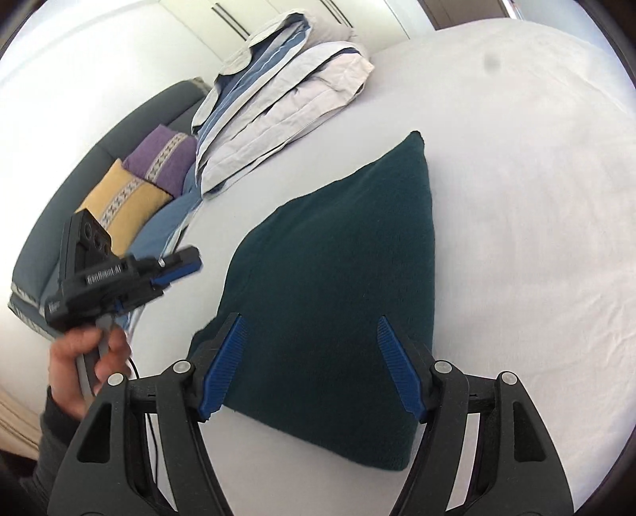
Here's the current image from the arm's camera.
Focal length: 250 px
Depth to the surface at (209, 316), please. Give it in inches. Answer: 14.3
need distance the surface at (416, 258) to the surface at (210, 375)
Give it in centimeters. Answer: 13.5
